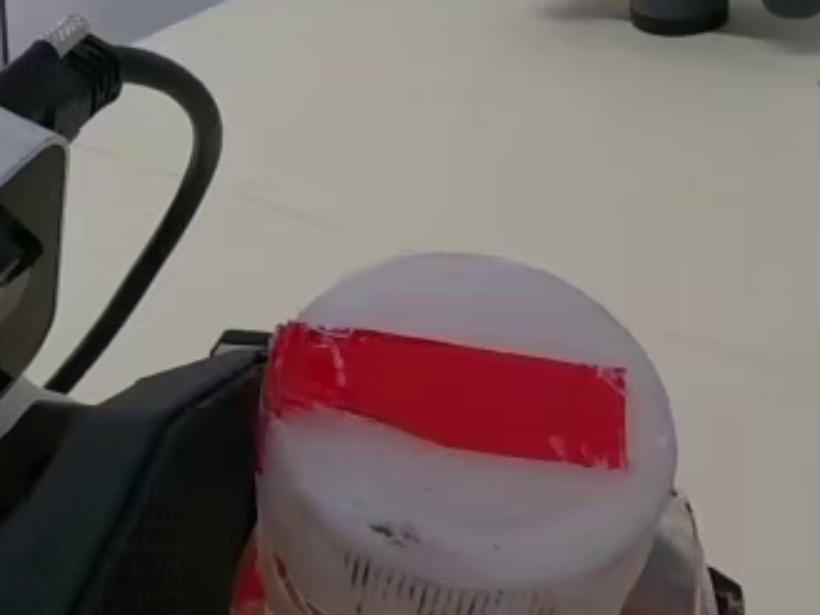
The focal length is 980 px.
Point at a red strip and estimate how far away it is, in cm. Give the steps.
Pixel: (463, 398)
Opposite edges: (270, 367), (626, 422)
Apparent size = sqrt((626 - 270)^2 + (422 - 367)^2) = 360 px
Actual size: about 3.3 cm
Distance from the camera = focal length * actual size / apparent size = 980 * 3.3 / 360 = 9.0 cm
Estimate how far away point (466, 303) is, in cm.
9.9
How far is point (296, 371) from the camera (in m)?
0.091
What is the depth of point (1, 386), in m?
0.126
